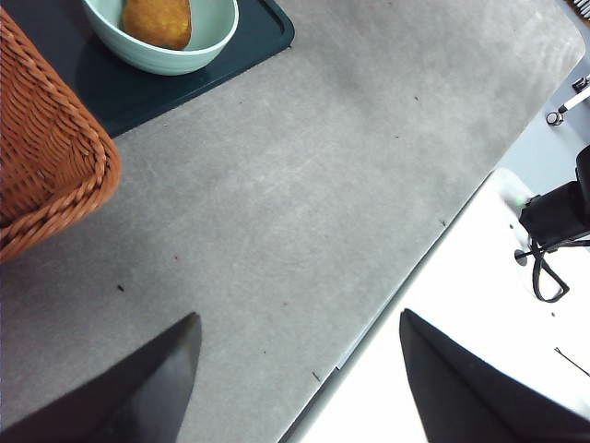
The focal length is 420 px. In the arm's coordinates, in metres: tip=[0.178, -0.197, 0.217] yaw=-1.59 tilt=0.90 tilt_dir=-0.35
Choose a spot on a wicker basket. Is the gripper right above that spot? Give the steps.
Wicker basket: at (60, 163)
Going straight down, the gripper lands at: (195, 392)
Offset right in the image ≈ -0.109 m
Offset up in the image ≈ 0.131 m
Image right, in the arm's axes = (cos(yaw), sin(yaw)) = (cos(-1.59), sin(-1.59)) = (-0.019, -1.000)
Image up, in the arm's axes = (-sin(yaw), cos(yaw)) = (1.000, -0.019)
Move = offset right * image right + offset up * image up = -0.109 * (-0.019, -1.000) + 0.131 * (1.000, -0.019) = (0.133, 0.107) m
Target = tip + move = (0.178, -0.197) + (0.133, 0.107) = (0.311, -0.090) m
Distance to move = sqrt(0.133^2 + 0.107^2) = 0.171 m
Lined up (within 0.02 m)? 0.171 >= 0.02, so no
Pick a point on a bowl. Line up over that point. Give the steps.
Bowl: at (214, 17)
Going straight down, the gripper lands at: (195, 392)
Offset right in the image ≈ -0.026 m, after correcting for the viewing angle (in raw pixels, the point is right of the landing spot)
Offset up in the image ≈ 0.301 m
Image right, in the arm's axes = (cos(yaw), sin(yaw)) = (cos(-1.59), sin(-1.59)) = (-0.019, -1.000)
Image up, in the arm's axes = (-sin(yaw), cos(yaw)) = (1.000, -0.019)
Move = offset right * image right + offset up * image up = -0.026 * (-0.019, -1.000) + 0.301 * (1.000, -0.019) = (0.301, 0.020) m
Target = tip + move = (0.178, -0.197) + (0.301, 0.020) = (0.479, -0.177) m
Distance to move = sqrt(0.301^2 + 0.020^2) = 0.302 m
Lined up to begin with (within 0.02 m)? 0.302 >= 0.02, so no
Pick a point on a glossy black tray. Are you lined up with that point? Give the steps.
Glossy black tray: at (123, 96)
Going straight down, the gripper lands at: (195, 392)
Offset right in the image ≈ -0.084 m
Offset up in the image ≈ 0.218 m
Image right, in the arm's axes = (cos(yaw), sin(yaw)) = (cos(-1.59), sin(-1.59)) = (-0.019, -1.000)
Image up, in the arm's axes = (-sin(yaw), cos(yaw)) = (1.000, -0.019)
Move = offset right * image right + offset up * image up = -0.084 * (-0.019, -1.000) + 0.218 * (1.000, -0.019) = (0.220, 0.080) m
Target = tip + move = (0.178, -0.197) + (0.220, 0.080) = (0.398, -0.117) m
Distance to move = sqrt(0.220^2 + 0.080^2) = 0.234 m
Lined up (within 0.02 m)? 0.234 >= 0.02, so no
